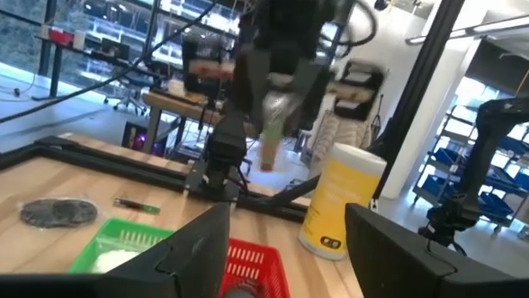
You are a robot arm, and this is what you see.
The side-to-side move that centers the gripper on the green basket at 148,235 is seven inches to the left.
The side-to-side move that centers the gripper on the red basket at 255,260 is one inch to the left.
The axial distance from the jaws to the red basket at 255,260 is ten inches.
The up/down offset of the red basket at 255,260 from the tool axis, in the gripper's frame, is nine inches down.
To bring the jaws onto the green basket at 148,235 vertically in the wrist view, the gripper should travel six inches down.
